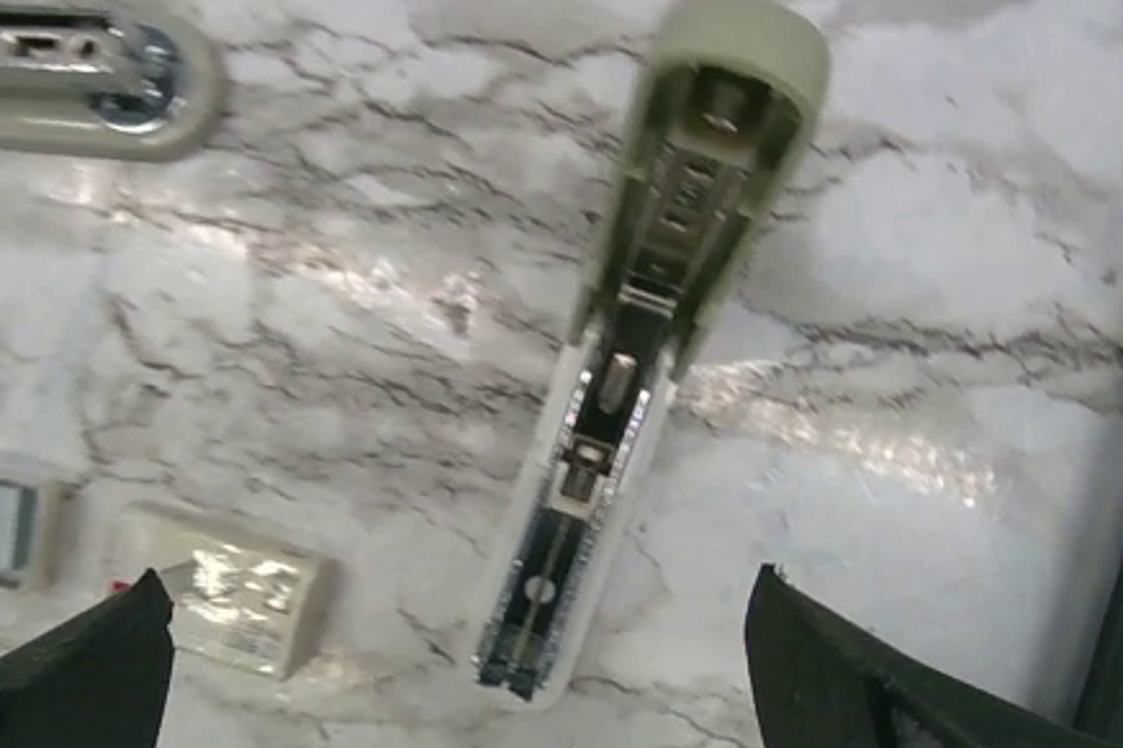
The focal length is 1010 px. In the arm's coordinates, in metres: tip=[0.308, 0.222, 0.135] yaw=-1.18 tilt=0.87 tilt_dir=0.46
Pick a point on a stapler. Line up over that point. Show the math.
Stapler: at (733, 83)
Going straight down, the gripper lands at: (509, 549)
Gap right in the image: about 0.042 m
Gap up in the image: about 0.079 m
Image right, in the arm's axes = (cos(yaw), sin(yaw)) = (cos(-1.18), sin(-1.18)) = (0.381, -0.925)
Image up, in the arm's axes = (-sin(yaw), cos(yaw)) = (0.925, 0.381)
Move = gap right * image right + gap up * image up = 0.042 * (0.381, -0.925) + 0.079 * (0.925, 0.381) = (0.089, -0.009) m
New position = tip + move = (0.308, 0.222) + (0.089, -0.009) = (0.397, 0.213) m
Distance to move = sqrt(0.089^2 + (-0.009)^2) = 0.089 m
Already lined up (within 0.02 m)? 0.089 >= 0.02, so no
